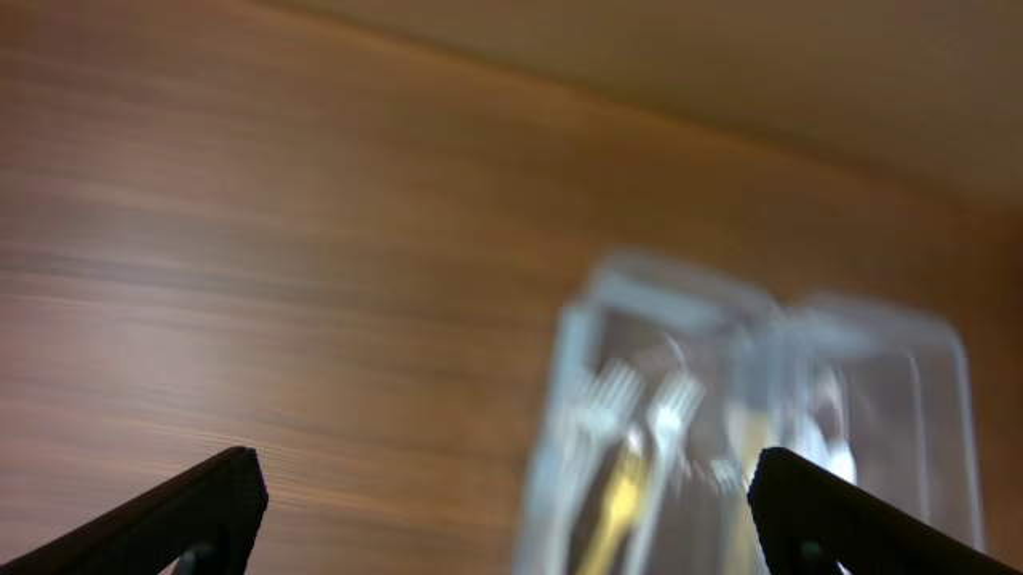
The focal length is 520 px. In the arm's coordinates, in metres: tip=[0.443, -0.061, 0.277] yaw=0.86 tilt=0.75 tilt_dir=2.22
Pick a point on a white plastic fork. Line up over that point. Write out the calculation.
White plastic fork: pixel (601, 406)
Where the gripper would land: (430, 443)
Gap right in the picture ~ 0.129 m
Gap up in the picture ~ 0.029 m
Picture right, in the arm's axes = (cos(yaw), sin(yaw)) = (cos(0.86), sin(0.86)) = (0.652, 0.758)
Picture up, in the arm's axes = (-sin(yaw), cos(yaw)) = (-0.758, 0.652)
Move = gap right * picture right + gap up * picture up = 0.129 * (0.652, 0.758) + 0.029 * (-0.758, 0.652) = (0.062, 0.117) m
Goal = tip + move = (0.443, -0.061) + (0.062, 0.117) = (0.505, 0.056) m
Distance to move = sqrt(0.062**2 + 0.117**2) = 0.132 m
Lined up to begin with (within 0.02 m)? 0.132 >= 0.02, so no
